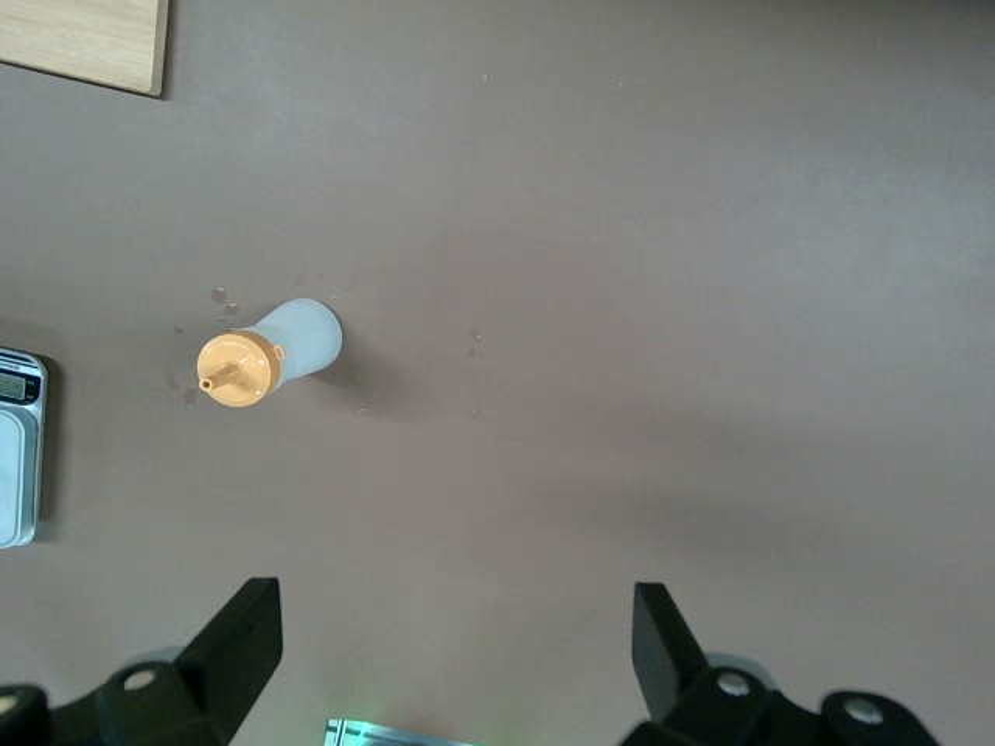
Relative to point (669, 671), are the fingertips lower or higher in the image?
higher
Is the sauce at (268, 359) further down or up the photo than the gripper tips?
up
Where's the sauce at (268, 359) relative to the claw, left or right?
left
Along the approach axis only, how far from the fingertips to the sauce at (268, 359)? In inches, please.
about 10.4 inches
